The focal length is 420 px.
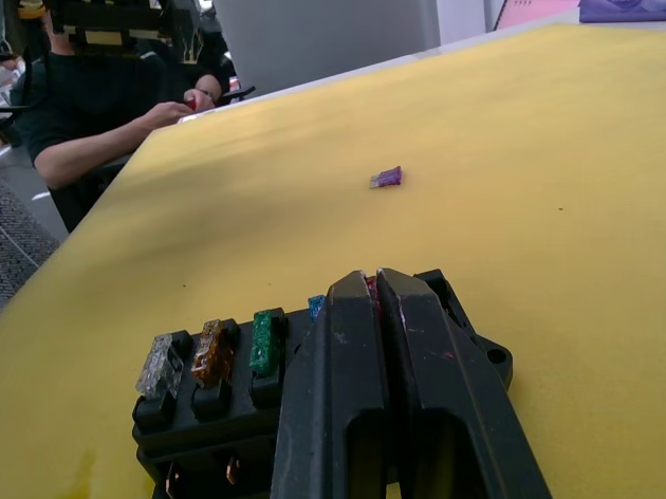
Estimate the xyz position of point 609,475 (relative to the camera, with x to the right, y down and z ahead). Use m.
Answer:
(0.059, 0.048, 0.087)

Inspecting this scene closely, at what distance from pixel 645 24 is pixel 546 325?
1.649 ft

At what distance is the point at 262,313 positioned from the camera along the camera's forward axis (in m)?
0.134

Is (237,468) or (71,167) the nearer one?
(237,468)

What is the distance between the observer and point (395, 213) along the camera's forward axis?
0.201 meters

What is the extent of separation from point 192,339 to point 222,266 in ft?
0.210

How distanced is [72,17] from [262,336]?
8.79 inches

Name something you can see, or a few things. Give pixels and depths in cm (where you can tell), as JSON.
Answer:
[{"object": "amber", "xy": [214, 350], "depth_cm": 12.2}, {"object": "seated person", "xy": [114, 91]}, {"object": "blue fuse", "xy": [315, 305]}]

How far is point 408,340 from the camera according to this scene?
0.066 meters

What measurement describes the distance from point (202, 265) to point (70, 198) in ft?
3.429

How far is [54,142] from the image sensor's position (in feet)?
3.247

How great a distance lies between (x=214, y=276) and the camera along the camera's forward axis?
192 millimetres

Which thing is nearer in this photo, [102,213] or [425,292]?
[425,292]

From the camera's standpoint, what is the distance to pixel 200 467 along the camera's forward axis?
0.112 meters

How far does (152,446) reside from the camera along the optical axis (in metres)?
0.110

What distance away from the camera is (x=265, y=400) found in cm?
10.5

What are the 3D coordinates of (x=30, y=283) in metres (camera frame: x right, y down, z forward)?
(-0.174, 0.020, 0.238)

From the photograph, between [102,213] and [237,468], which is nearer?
[237,468]
